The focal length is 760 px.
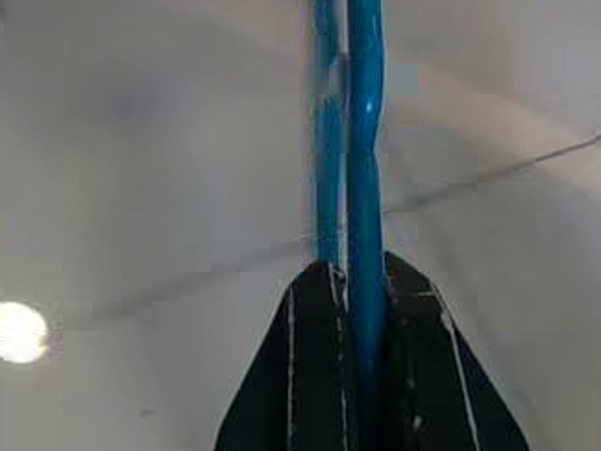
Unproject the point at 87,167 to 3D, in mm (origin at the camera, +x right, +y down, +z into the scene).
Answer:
(-237, -66, 843)

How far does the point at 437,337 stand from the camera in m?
0.081

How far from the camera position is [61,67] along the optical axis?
2.856ft

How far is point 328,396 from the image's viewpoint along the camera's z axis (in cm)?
7.4

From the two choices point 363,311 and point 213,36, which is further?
point 213,36

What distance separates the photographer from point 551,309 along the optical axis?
856 mm

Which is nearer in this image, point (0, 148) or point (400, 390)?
point (400, 390)

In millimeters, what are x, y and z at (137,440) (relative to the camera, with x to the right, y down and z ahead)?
(-163, 215, 775)

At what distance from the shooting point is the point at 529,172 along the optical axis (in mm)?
908

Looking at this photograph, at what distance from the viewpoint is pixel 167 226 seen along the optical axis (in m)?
0.837

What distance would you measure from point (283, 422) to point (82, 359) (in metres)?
0.763

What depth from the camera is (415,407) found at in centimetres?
7.4

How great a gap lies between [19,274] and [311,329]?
785mm

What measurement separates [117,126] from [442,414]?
82.7 cm

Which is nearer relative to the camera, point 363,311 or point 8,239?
point 363,311

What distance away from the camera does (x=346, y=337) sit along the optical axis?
83 mm

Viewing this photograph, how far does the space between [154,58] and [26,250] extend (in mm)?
266

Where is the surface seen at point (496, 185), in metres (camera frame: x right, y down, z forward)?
(0.233, -0.048, 0.897)

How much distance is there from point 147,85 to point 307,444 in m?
0.849

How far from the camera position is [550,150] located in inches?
36.33
